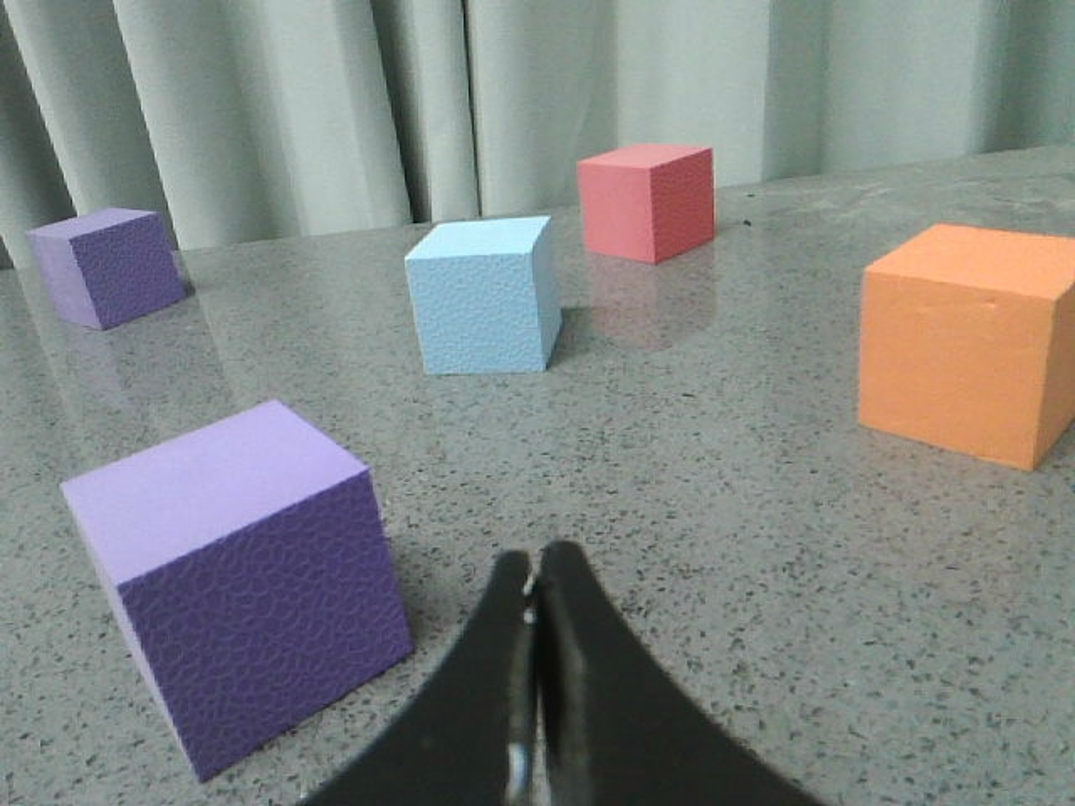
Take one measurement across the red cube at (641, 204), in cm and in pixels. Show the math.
Real size ≈ 8.5 cm
Edge pixels: (582, 204), (714, 204)
Size in the image = 714 - 582 = 132 px
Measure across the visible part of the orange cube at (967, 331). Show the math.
Real size ≈ 8.5 cm
Edge pixels: (964, 454), (970, 227)
Size in the image = sqrt((970 - 964)^2 + (454 - 227)^2) = 227 px
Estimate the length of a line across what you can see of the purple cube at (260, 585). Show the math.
Real size ≈ 8.3 cm
Edge pixels: (192, 432), (316, 710)
Size in the image = sqrt((316 - 192)^2 + (710 - 432)^2) = 304 px
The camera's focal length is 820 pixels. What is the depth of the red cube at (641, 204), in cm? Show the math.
Distance from the camera = focal length * real size / size in the image = 820 * 8.5 / 132 = 52.8 cm
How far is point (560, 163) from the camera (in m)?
0.690
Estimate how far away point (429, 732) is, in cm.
7.1
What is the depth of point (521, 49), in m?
0.636
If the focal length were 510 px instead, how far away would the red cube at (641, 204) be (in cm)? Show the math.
Distance from the camera = focal length * real size / size in the image = 510 * 8.5 / 132 = 32.8 cm
